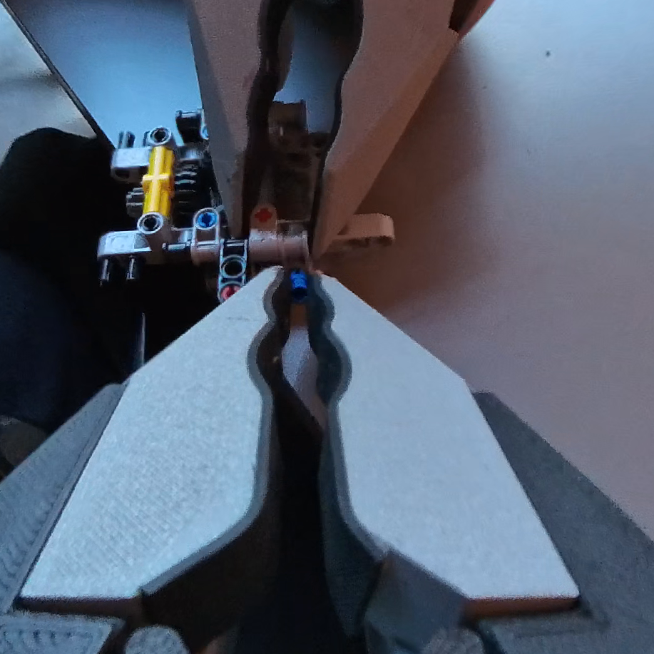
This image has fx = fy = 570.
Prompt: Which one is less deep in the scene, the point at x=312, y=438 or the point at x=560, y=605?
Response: The point at x=560, y=605

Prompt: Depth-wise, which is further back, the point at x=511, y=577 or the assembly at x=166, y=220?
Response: The assembly at x=166, y=220

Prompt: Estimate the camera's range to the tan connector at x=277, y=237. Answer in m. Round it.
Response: 0.15 m

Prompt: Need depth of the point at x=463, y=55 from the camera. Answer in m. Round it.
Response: 0.21 m

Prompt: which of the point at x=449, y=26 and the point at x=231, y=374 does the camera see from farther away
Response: The point at x=449, y=26

